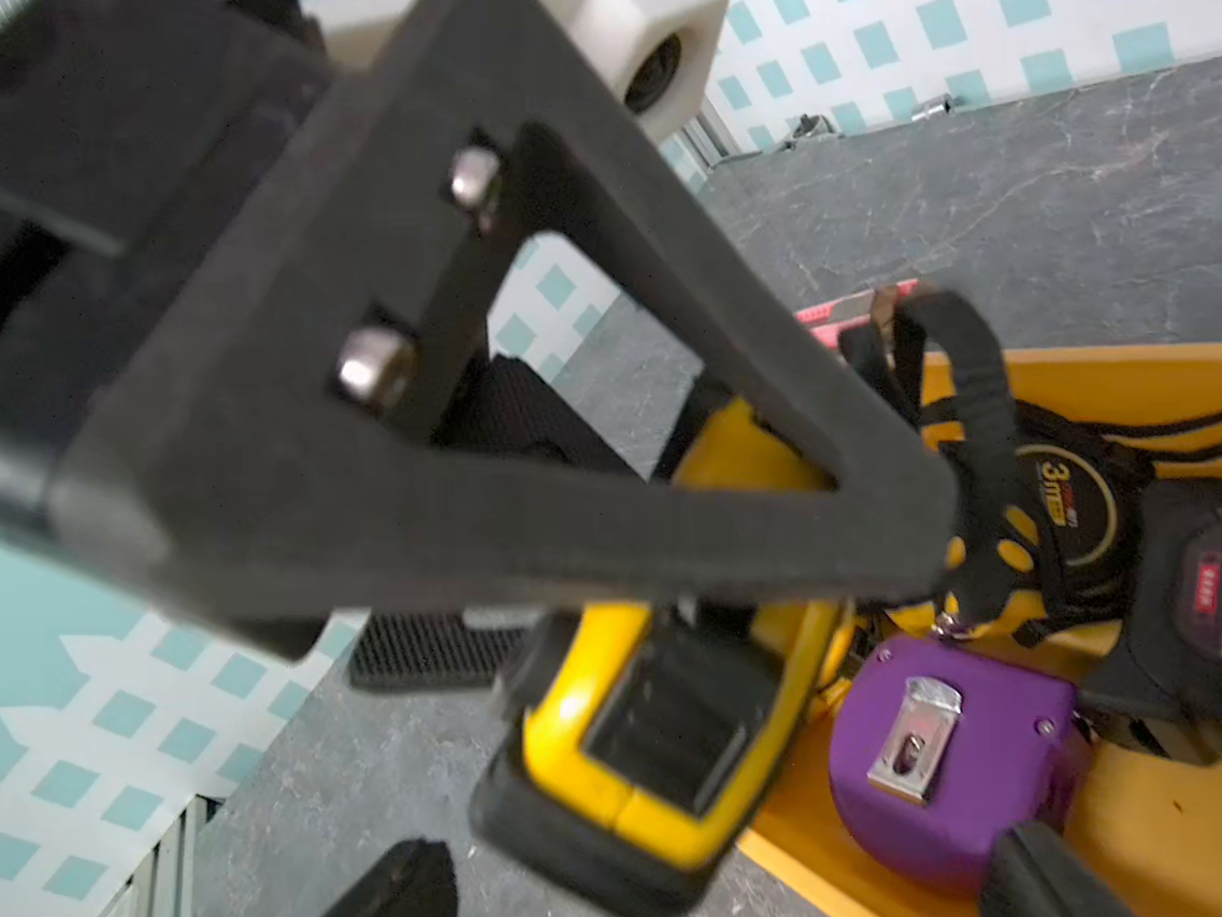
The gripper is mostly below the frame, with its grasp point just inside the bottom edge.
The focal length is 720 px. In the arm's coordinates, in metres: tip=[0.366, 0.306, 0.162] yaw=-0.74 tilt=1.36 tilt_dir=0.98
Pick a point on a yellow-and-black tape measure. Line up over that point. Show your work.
Yellow-and-black tape measure: at (650, 750)
Spot straight below the gripper: (720, 893)
Gap right in the picture ≈ 0.008 m (measured in the arm's xy plane; from this camera angle, the point appears left of the landing spot)
Gap up in the picture ≈ 0.005 m
Picture right, in the arm's axes = (cos(yaw), sin(yaw)) = (cos(-0.74), sin(-0.74)) = (0.738, -0.674)
Picture up, in the arm's axes = (-sin(yaw), cos(yaw)) = (0.674, 0.738)
Move = gap right × picture right + gap up × picture up = 0.008 × (0.738, -0.674) + 0.005 × (0.674, 0.738) = (0.009, -0.002) m
Target = tip + move = (0.366, 0.306) + (0.009, -0.002) = (0.375, 0.304) m
Distance to move = √(0.009² + (-0.002)²) = 0.009 m
Lined up to begin with (within 0.02 m)? 0.009 < 0.02, so yes
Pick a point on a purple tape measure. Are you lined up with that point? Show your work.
Purple tape measure: at (938, 761)
Spot straight below the gripper: (720, 893)
Gap right in the picture ≈ -0.003 m
Gap up in the picture ≈ 0.070 m
Picture right, in the arm's axes = (cos(yaw), sin(yaw)) = (cos(-0.74), sin(-0.74)) = (0.738, -0.674)
Picture up, in the arm's axes = (-sin(yaw), cos(yaw)) = (0.674, 0.738)
Move = gap right × picture right + gap up × picture up = -0.003 × (0.738, -0.674) + 0.070 × (0.674, 0.738) = (0.045, 0.054) m
Target = tip + move = (0.366, 0.306) + (0.045, 0.054) = (0.411, 0.360) m
Distance to move = √(0.045² + 0.054²) = 0.070 m
Lined up (within 0.02 m)? 0.070 ≥ 0.02, so no
